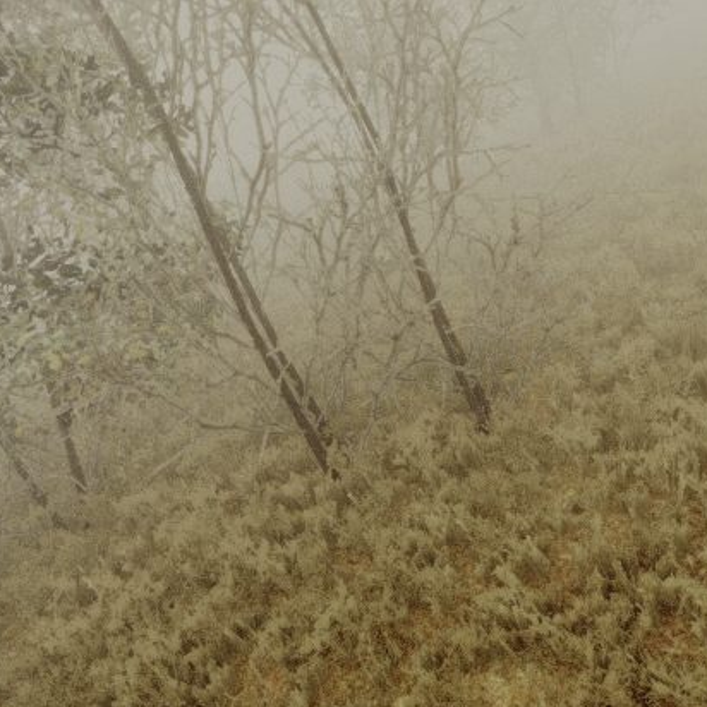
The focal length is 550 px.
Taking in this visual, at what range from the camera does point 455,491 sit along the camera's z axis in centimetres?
590

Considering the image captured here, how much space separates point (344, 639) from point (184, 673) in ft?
4.62

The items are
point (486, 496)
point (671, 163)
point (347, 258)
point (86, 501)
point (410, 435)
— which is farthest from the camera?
point (671, 163)

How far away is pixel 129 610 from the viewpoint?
5.69m

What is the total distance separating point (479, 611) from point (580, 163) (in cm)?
1333

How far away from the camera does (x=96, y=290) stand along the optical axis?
7081 mm

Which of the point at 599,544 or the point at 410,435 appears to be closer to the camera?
the point at 599,544

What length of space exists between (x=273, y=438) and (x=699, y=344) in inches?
217

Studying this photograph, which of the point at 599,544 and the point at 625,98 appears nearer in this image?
the point at 599,544

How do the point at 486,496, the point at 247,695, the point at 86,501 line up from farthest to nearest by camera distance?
the point at 86,501
the point at 486,496
the point at 247,695

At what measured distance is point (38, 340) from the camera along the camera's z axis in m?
6.63

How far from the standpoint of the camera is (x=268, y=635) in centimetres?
493

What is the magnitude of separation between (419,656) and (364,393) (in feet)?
12.7

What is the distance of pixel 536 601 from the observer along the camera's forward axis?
4.45 metres

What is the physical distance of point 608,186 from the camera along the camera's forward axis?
12.1m

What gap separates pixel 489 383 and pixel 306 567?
3.17m

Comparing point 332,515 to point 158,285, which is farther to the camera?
point 158,285

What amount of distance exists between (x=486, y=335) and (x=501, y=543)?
167 inches

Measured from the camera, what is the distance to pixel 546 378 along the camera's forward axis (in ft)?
22.5

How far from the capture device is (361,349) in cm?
523

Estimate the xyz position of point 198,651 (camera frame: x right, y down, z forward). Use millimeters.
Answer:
(-1422, 2649, 5163)

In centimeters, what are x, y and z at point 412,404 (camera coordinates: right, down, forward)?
(71, 59, 700)

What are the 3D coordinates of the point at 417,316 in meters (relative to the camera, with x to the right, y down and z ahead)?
(0.58, -0.37, 5.14)
